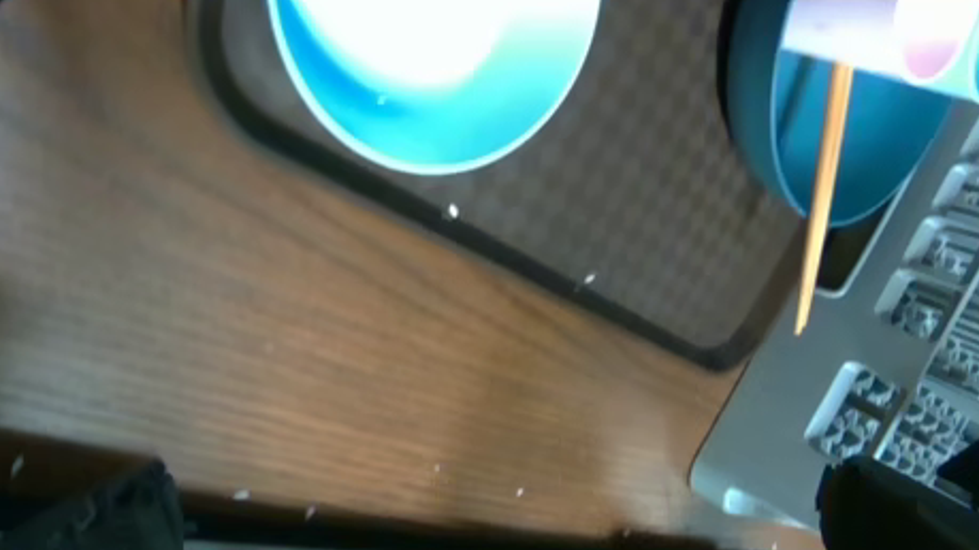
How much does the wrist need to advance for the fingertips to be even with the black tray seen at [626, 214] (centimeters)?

~26.7 centimeters.

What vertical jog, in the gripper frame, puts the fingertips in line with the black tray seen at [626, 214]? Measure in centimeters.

7.1 centimeters down.

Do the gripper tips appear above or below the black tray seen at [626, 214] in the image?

Below.

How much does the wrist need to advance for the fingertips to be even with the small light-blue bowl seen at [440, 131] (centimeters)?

~17.7 centimeters.

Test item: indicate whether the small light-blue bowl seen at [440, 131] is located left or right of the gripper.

Left.

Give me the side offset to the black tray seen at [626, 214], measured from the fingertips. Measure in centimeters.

6.9 centimeters right.

